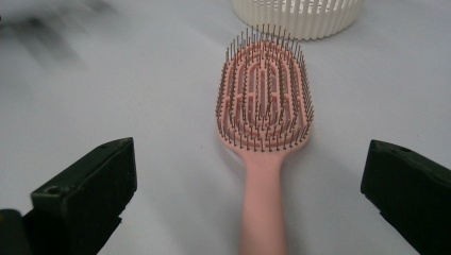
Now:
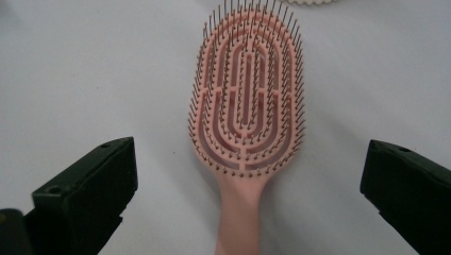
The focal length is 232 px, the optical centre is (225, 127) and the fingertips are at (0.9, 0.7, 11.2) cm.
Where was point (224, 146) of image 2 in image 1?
[246, 132]
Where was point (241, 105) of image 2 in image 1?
[259, 105]
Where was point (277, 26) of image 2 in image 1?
[282, 50]
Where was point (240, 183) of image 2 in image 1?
[262, 156]
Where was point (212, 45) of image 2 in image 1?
[232, 66]
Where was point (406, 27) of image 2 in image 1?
[391, 51]
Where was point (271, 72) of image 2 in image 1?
[282, 82]
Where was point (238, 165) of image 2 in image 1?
[259, 145]
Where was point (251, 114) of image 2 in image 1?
[267, 110]
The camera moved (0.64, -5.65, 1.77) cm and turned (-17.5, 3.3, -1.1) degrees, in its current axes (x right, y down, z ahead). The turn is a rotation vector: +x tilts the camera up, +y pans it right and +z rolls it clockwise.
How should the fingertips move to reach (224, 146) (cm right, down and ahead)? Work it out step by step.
In image 1: (246, 132)
Lens distortion: small
With the camera's turn undone = (246, 132) rotated by (17.5, -3.3, 1.1) degrees = (234, 60)
Disparity in y = 60 - 146 = -86 px
Pixels from centre = 60 - 127 = -67 px
Depth = (focal length * move down - pixels from centre * move ahead) / disparity = (232 * (-5.65) - (-67) * 1.77) / (-86) = (-1310.8 - (-118.59)) / (-86) = -1192.21 / (-86) = 13.9 cm
Right of the camera = (x - centre x) * depth / focal length = (224 - 225) * 13.9 / 232 = -0.1 cm
Down from the camera = (y - centre y) * depth / focal length = (146 - 127) * 13.9 / 232 = 1.1 cm
From the fingertips = (right, down, depth) - fingertips = (-0.1, 1.1, 13.9) - (0.9, 0.7, 11.2) = (-1.0, 0.4, 2.7) cm
Would closing now pinch that exact spot? no
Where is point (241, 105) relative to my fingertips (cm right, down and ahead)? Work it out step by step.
In image 1: (259, 105)
Lens distortion: small
With the camera's turn undone = (259, 105) rotated by (17.5, -3.3, 1.1) degrees = (249, 30)
Disparity in y = 30 - 105 = -75 px
Pixels from centre = 30 - 127 = -97 px
Depth = (focal length * move down - pixels from centre * move ahead) / disparity = (232 * (-5.65) - (-97) * 1.77) / (-75) = (-1310.8 - (-171.69)) / (-75) = -1139.11 / (-75) = 15.2 cm
Right of the camera = (x - centre x) * depth / focal length = (241 - 225) * 15.2 / 232 = 1.0 cm
Down from the camera = (y - centre y) * depth / focal length = (105 - 127) * 15.2 / 232 = -1.4 cm
From the fingertips = (right, down, depth) - fingertips = (1.0, -1.4, 15.2) - (0.9, 0.7, 11.2) = (0.1, -2.1, 4.0) cm
Would closing now pinch that exact spot? no
